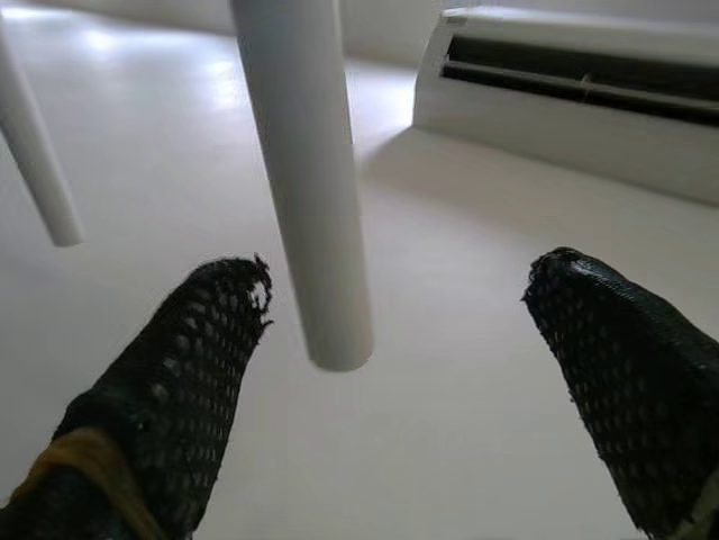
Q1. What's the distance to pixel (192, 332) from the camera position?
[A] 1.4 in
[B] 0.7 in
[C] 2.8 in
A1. [C]

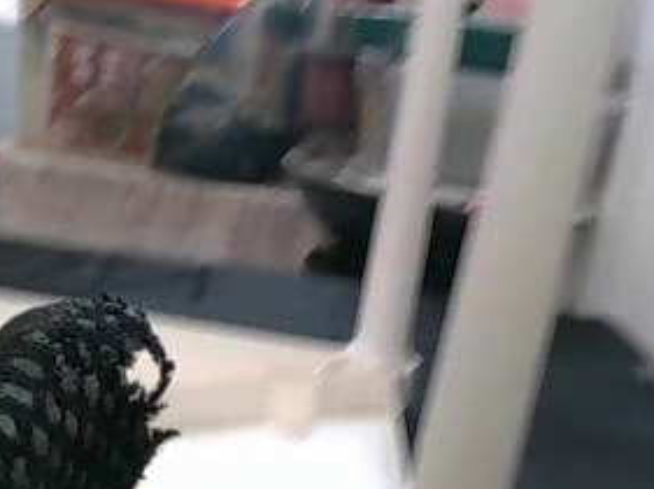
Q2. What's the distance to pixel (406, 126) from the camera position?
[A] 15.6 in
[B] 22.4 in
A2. [B]

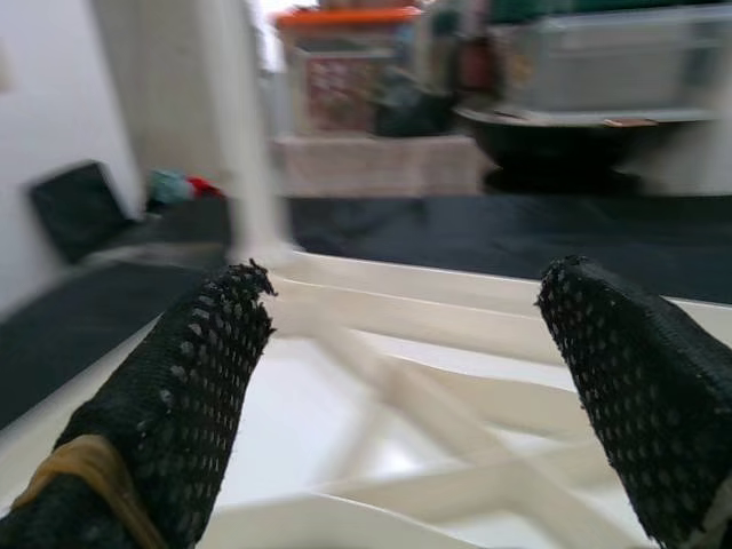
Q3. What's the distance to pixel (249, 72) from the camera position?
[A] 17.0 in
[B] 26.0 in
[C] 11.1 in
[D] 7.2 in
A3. [C]

